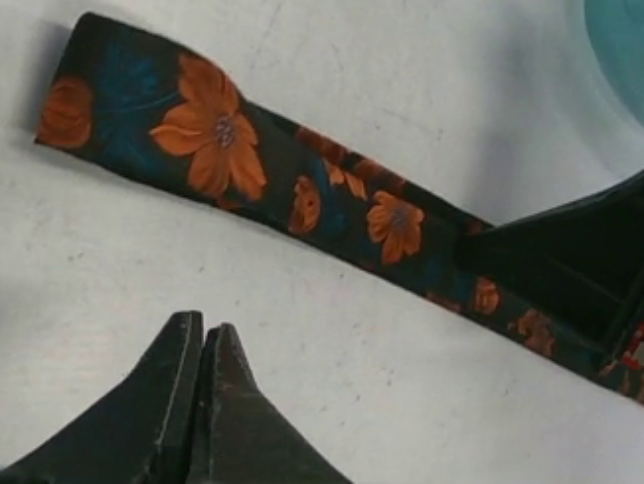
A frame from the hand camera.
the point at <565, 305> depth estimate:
34.9 cm
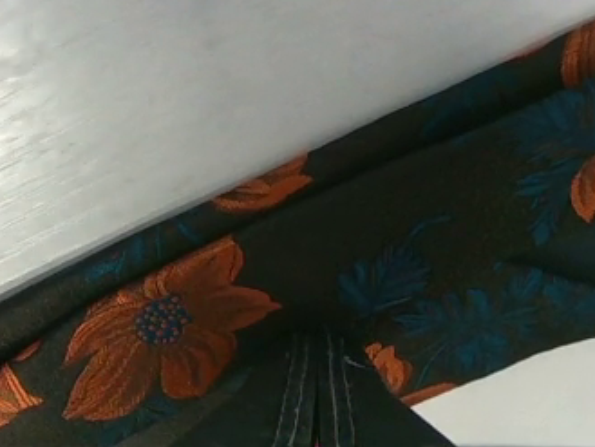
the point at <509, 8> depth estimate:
11.7 cm
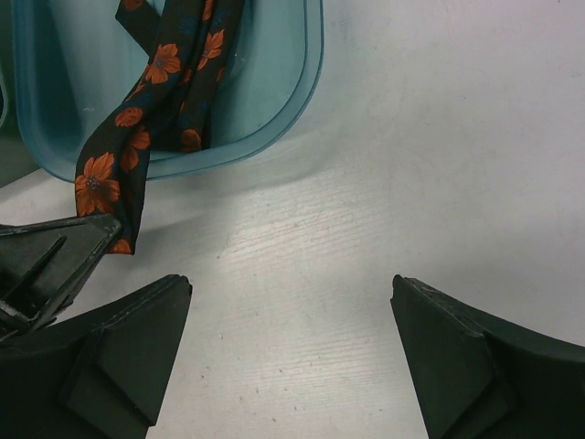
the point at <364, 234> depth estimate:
28.4 cm
